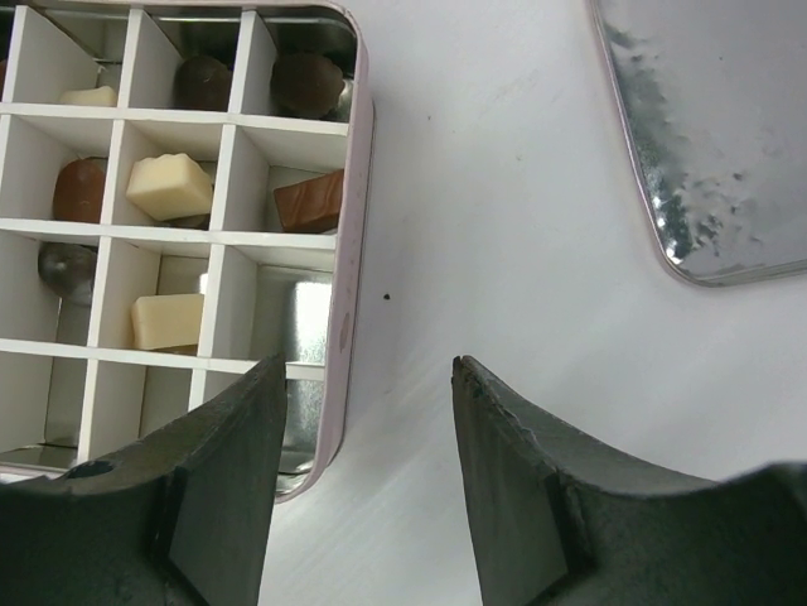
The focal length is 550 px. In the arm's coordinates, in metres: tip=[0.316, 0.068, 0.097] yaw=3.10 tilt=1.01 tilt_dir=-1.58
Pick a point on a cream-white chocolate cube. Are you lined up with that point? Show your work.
Cream-white chocolate cube: pixel (169, 188)
Where the gripper would land if lowered vertically: (381, 368)
Error right in the picture ≈ -0.079 m
Error up in the picture ≈ 0.068 m
Picture right, in the arm's axes = (cos(yaw), sin(yaw)) = (cos(3.10), sin(3.10)) = (-0.999, 0.042)
Picture up, in the arm's axes = (-sin(yaw), cos(yaw)) = (-0.042, -0.999)
Move = error right * picture right + error up * picture up = -0.079 * (-0.999, 0.042) + 0.068 * (-0.042, -0.999) = (0.076, -0.071) m
New position = tip + move = (0.316, 0.068) + (0.076, -0.071) = (0.392, -0.003) m
Distance to move = sqrt(0.076^2 + (-0.071)^2) = 0.104 m
Lined up (within 0.02 m)? 0.104 >= 0.02, so no
